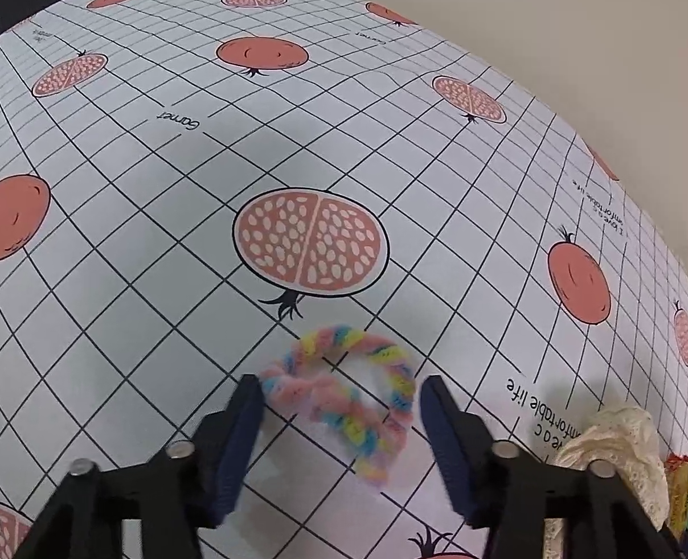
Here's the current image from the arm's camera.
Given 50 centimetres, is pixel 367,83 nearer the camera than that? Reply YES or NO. YES.
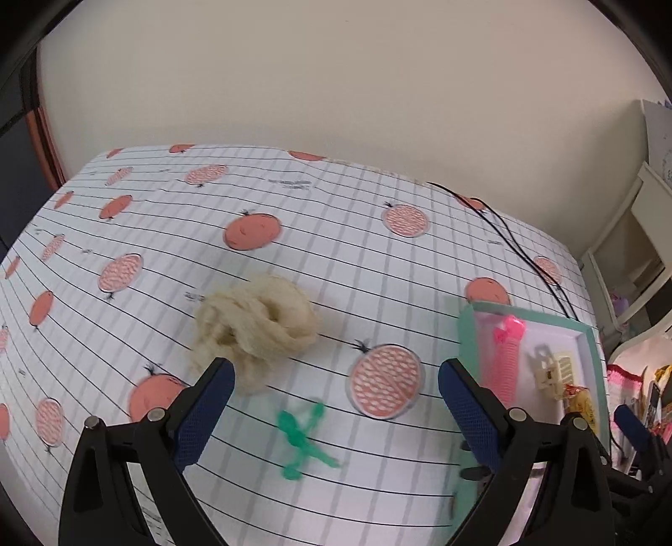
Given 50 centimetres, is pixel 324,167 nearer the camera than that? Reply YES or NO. YES.
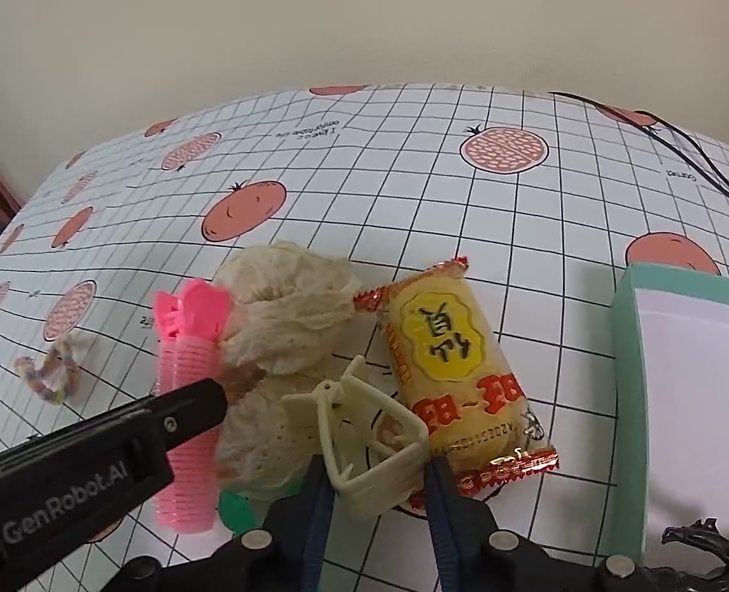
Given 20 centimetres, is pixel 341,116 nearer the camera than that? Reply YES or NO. NO.
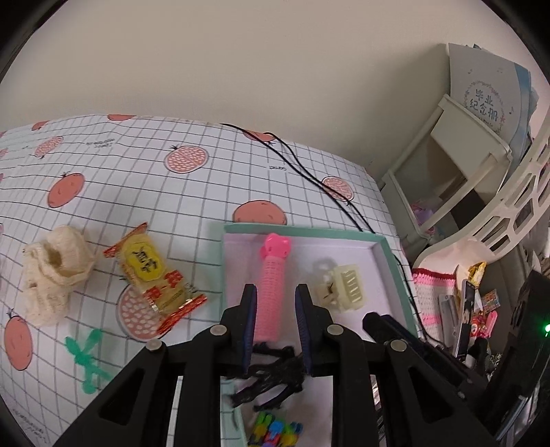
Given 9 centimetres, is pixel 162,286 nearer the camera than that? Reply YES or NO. NO.
